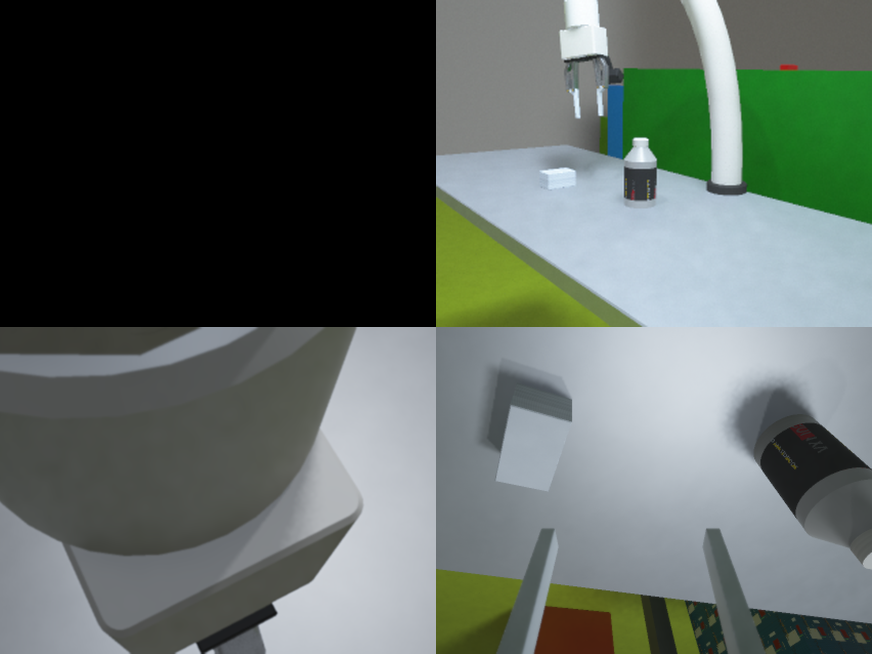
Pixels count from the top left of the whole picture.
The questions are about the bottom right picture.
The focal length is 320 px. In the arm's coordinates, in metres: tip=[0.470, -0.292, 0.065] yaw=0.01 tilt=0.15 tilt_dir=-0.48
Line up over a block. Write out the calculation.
Block: at (533, 438)
Where the gripper would land: (601, 373)
Offset right in the picture ≈ -0.053 m
Offset up in the picture ≈ -0.029 m
Picture right, in the arm's axes = (cos(yaw), sin(yaw)) = (cos(0.01), sin(0.01)) = (1.000, 0.010)
Picture up, in the arm's axes = (-sin(yaw), cos(yaw)) = (-0.010, 1.000)
Move = offset right × picture right + offset up × picture up = -0.053 × (1.000, 0.010) + (-0.029) × (-0.010, 1.000) = (-0.053, -0.030) m
Goal = tip + move = (0.470, -0.292) + (-0.053, -0.030) = (0.417, -0.322) m
Length of the move = √((-0.053)² + (-0.030)²) = 0.061 m
Lined up before moving (within 0.02 m)? 0.061 ≥ 0.02, so no
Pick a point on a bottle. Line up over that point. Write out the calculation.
Bottle: at (830, 490)
Where the gripper would land: (601, 373)
Offset right in the picture ≈ 0.150 m
Offset up in the picture ≈ -0.059 m
Picture right, in the arm's axes = (cos(yaw), sin(yaw)) = (cos(0.01), sin(0.01)) = (1.000, 0.010)
Picture up, in the arm's axes = (-sin(yaw), cos(yaw)) = (-0.010, 1.000)
Move = offset right × picture right + offset up × picture up = 0.150 × (1.000, 0.010) + (-0.059) × (-0.010, 1.000) = (0.151, -0.057) m
Goal = tip + move = (0.470, -0.292) + (0.151, -0.057) = (0.621, -0.349) m
Length of the move = √(0.151² + (-0.057)²) = 0.161 m
Lined up before moving (within 0.02 m)? 0.161 ≥ 0.02, so no
